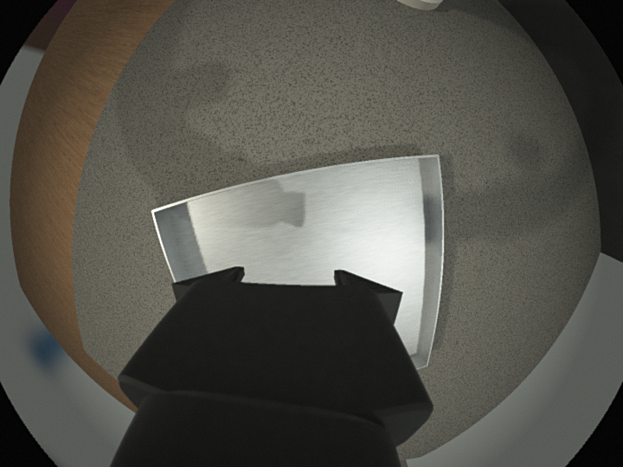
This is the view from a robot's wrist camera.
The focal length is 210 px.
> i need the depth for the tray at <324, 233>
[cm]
~19 cm
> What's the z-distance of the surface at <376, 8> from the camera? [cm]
~13 cm
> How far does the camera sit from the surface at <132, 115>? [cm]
~16 cm
